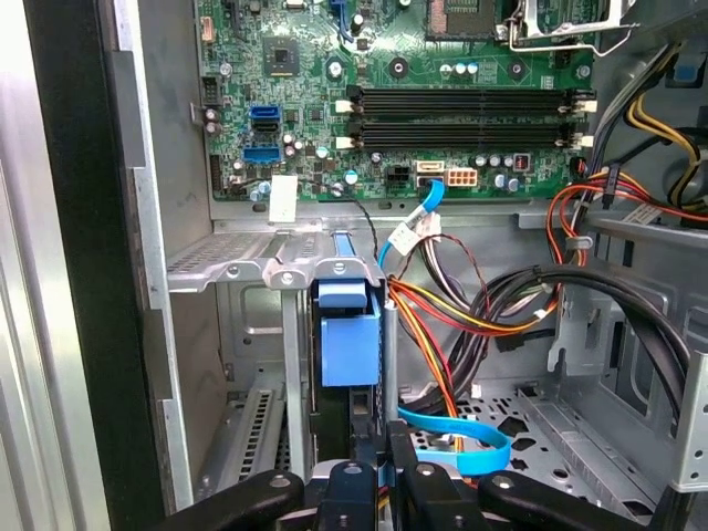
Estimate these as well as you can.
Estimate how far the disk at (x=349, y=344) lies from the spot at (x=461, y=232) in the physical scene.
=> 17.6 centimeters
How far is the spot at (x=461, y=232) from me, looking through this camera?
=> 30.7 centimeters
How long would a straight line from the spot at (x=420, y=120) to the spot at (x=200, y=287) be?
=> 18.7 centimeters
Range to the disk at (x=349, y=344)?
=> 15.8 centimeters
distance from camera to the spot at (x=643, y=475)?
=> 24.4 centimeters
